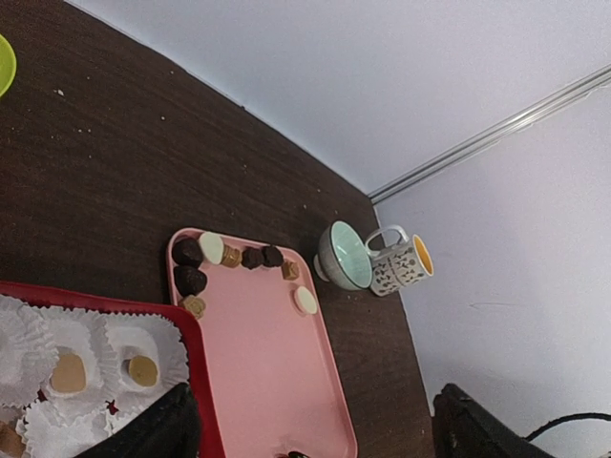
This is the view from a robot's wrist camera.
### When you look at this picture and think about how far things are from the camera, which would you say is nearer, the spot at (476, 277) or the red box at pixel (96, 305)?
The red box at pixel (96, 305)

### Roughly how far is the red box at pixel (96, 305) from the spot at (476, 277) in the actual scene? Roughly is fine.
29 inches

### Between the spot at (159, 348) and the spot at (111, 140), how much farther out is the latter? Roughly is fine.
2 inches

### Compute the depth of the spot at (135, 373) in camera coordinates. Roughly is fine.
8 inches

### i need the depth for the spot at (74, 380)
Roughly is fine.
6 inches

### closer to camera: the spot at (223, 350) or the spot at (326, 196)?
The spot at (223, 350)

